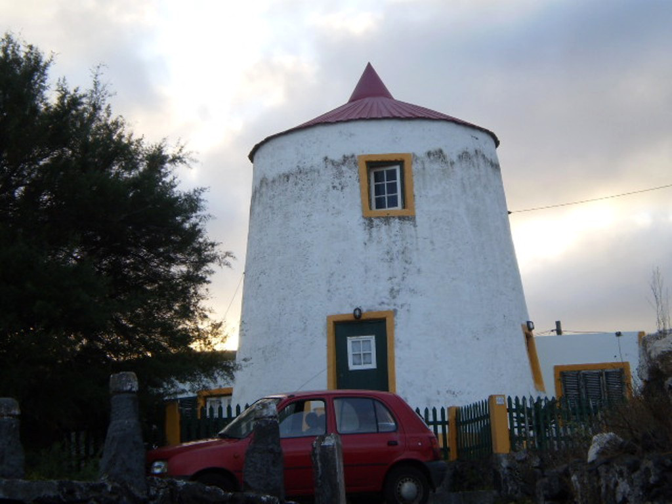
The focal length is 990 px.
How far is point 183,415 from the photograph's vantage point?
1586 centimetres

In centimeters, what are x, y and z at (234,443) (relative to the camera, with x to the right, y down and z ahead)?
(-119, 225, 1154)

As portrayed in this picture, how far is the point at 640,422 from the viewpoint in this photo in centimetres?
940

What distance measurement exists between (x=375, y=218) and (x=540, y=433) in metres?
6.13

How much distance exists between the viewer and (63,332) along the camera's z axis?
508 inches

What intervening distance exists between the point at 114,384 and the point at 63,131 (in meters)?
6.54

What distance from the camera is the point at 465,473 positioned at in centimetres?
1502

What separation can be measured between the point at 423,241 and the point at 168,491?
466 inches

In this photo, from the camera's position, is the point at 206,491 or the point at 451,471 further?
the point at 451,471

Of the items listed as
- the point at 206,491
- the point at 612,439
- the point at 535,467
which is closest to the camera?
the point at 206,491

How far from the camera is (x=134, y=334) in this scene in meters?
14.5

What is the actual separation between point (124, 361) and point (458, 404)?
22.4 feet

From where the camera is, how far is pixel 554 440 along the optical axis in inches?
563

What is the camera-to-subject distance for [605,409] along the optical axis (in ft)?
41.2

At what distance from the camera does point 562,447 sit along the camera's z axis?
13609 mm

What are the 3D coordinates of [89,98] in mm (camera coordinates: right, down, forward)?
(-3842, -2399, 15383)

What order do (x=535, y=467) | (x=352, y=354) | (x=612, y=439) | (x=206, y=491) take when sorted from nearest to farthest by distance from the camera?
(x=206, y=491)
(x=612, y=439)
(x=535, y=467)
(x=352, y=354)

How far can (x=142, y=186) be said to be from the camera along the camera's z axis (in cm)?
1488

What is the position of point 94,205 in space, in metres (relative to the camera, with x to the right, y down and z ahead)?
(-3.46, -0.67, 14.11)

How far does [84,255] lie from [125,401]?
6.16 meters

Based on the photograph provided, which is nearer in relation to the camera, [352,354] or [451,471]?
[451,471]

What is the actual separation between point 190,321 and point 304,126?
6256mm

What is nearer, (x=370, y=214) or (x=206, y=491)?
(x=206, y=491)
